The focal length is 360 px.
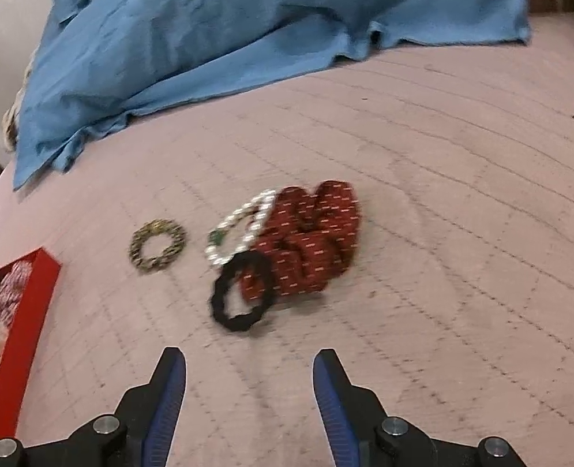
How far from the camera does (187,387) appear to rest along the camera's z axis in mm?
207

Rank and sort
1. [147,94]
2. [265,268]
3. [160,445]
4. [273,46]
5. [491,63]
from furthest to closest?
[147,94] > [273,46] > [491,63] > [265,268] > [160,445]

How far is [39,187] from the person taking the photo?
549 mm

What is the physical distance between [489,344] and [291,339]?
11.7cm

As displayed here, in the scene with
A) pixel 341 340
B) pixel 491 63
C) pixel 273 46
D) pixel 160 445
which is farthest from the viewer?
pixel 273 46

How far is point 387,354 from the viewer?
0.181 m

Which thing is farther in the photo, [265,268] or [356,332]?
[265,268]

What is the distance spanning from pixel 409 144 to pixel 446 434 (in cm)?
22.1

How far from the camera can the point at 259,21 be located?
437 millimetres

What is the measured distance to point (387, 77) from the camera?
358 millimetres

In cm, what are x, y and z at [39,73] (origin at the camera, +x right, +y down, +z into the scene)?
(-54.8, -38.6, 60.6)

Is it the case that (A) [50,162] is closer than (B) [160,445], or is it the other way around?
(B) [160,445]

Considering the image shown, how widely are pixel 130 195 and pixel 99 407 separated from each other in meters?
0.250

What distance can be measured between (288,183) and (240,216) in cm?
4.9

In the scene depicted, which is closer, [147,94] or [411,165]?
[411,165]

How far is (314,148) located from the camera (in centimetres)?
31.8

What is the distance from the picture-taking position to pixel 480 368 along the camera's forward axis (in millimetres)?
157

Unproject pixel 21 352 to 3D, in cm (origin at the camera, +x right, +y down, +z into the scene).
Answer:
(-25.6, 11.2, 25.9)

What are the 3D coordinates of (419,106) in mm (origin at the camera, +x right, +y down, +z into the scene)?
(127, -122, 307)

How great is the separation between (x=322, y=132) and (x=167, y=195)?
17.1cm

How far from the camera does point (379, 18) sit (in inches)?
16.74

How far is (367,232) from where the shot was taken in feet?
0.788

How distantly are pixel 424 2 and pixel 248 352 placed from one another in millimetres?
486
